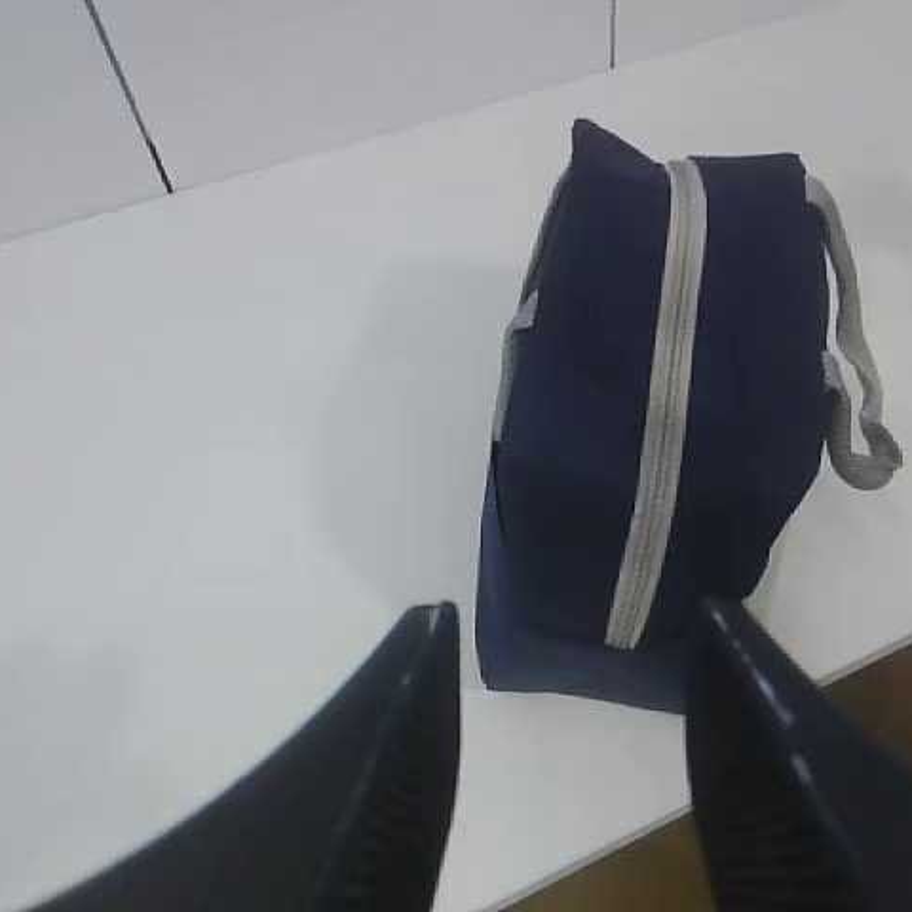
How far away along the pointing direction is the lunch bag near (673, 380) from the gripper fingertips in millimeters?
=> 240 millimetres.
Measure the sideways offset of the lunch bag near (673, 380) from the jaws. [millimeters]
=> Right by 40 millimetres.
